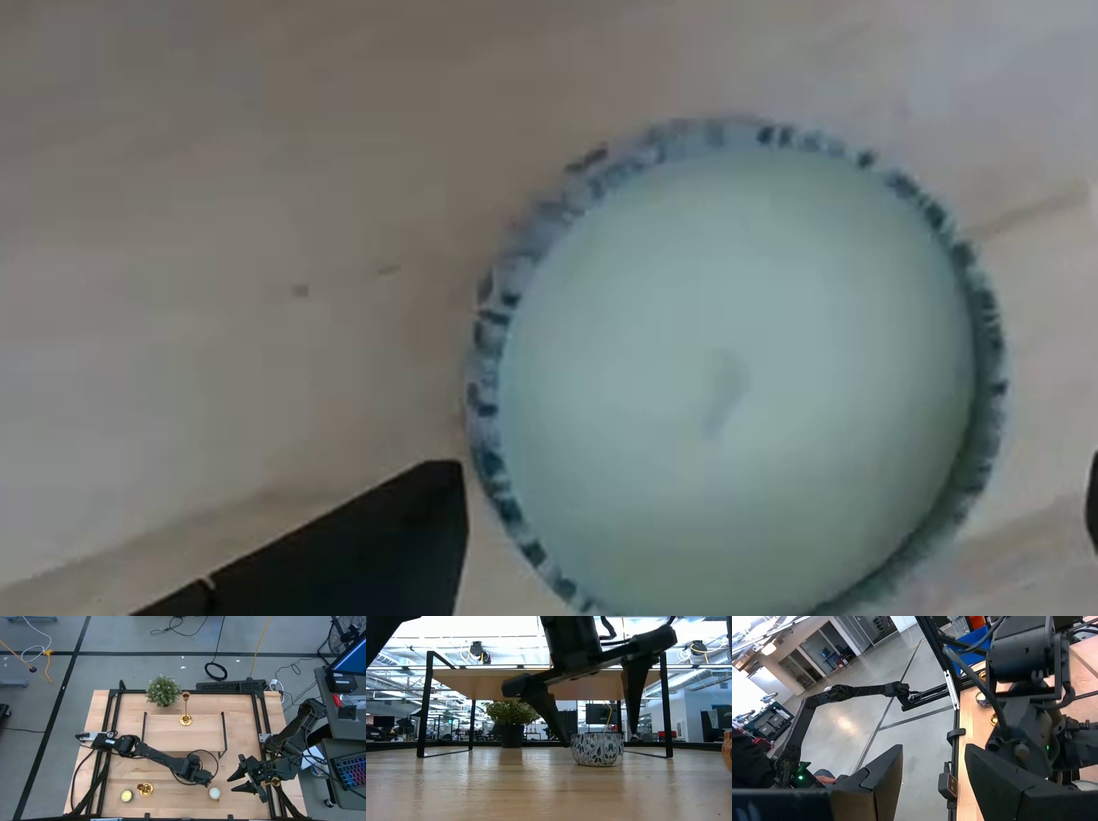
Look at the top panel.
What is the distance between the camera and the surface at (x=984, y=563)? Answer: 136 mm.
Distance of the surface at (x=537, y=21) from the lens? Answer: 125 mm.
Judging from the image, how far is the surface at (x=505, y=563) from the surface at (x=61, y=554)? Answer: 56 mm.
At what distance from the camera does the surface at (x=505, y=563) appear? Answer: 132 mm.
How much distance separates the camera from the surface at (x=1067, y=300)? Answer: 133 mm.
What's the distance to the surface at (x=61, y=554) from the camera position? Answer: 128 mm.
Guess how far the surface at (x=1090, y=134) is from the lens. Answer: 131 mm.
